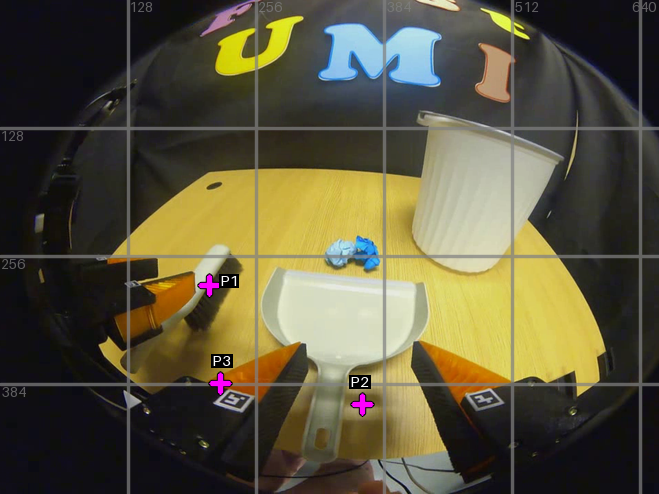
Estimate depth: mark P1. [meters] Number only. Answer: 0.278
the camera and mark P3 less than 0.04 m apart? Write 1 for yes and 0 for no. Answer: 0
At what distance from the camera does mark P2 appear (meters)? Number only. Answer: 0.179
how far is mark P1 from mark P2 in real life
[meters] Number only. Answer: 0.262
